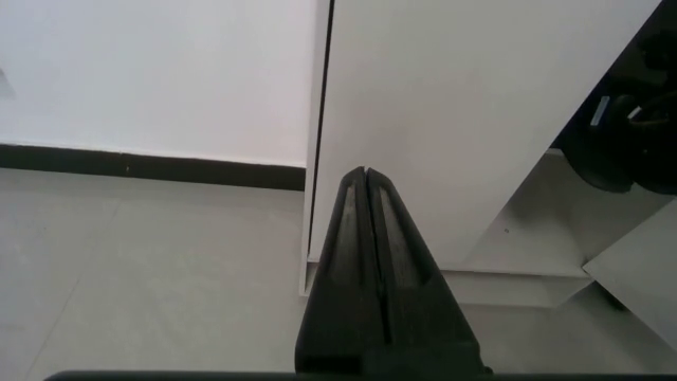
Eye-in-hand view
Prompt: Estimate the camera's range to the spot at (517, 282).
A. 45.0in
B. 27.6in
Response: B

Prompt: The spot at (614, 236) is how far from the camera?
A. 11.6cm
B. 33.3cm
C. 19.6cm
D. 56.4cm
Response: D

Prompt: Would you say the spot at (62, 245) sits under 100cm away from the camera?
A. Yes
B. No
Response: A

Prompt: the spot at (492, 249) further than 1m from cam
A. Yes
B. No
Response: B

